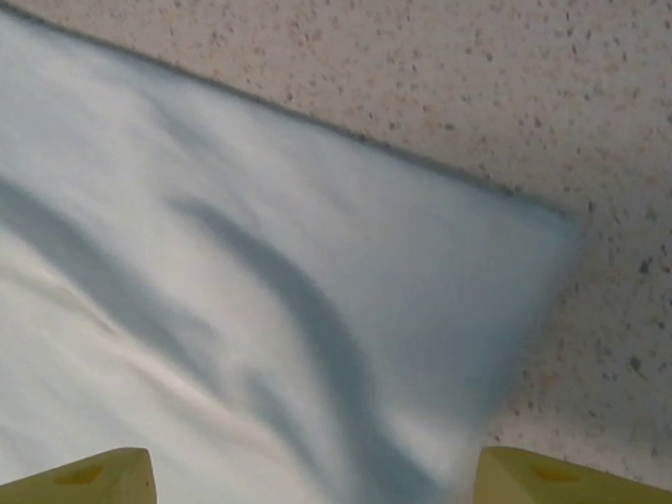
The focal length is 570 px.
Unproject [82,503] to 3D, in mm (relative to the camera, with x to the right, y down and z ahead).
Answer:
(-32, 32, 70)

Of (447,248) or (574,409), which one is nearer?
(574,409)

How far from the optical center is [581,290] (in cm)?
18.7

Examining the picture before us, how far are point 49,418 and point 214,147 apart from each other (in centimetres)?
12.5

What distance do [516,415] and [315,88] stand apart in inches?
5.60

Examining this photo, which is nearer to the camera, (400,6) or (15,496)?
(15,496)

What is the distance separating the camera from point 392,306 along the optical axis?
0.197 m

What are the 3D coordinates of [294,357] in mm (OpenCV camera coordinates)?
(-15, 38, 199)

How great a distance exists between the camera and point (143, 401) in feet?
0.673

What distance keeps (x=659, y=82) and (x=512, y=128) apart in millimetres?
51

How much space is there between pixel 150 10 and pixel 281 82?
79mm

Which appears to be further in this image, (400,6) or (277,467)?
(400,6)

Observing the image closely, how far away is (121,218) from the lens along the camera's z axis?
0.750 ft

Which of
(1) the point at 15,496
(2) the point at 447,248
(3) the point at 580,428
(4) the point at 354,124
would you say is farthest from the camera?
(4) the point at 354,124

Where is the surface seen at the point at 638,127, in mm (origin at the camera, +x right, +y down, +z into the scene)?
(103, -42, 198)

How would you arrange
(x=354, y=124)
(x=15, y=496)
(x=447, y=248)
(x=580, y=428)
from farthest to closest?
(x=354, y=124) → (x=447, y=248) → (x=580, y=428) → (x=15, y=496)

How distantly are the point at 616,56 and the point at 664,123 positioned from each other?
0.097 feet

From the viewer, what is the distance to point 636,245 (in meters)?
0.187

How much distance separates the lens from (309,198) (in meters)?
0.215

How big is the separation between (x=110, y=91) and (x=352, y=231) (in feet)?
0.430

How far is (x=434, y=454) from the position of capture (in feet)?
0.597

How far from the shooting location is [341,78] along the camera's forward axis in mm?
226

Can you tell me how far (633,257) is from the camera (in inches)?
7.34
